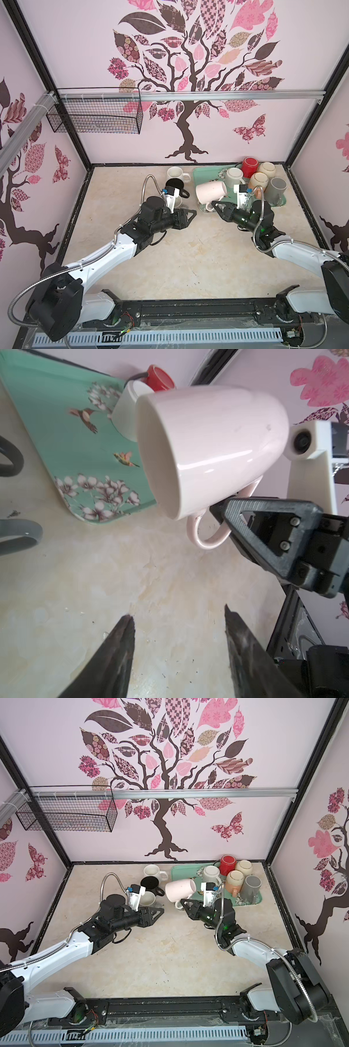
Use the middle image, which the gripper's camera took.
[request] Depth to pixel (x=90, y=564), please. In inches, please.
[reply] about 10.9 in
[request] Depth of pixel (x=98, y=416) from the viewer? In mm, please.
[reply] about 390 mm
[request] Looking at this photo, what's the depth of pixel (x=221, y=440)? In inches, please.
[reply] about 4.4 in
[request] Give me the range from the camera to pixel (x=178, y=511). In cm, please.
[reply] about 12.5 cm
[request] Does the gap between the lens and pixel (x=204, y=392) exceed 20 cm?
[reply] no
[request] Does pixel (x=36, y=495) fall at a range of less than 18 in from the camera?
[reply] yes
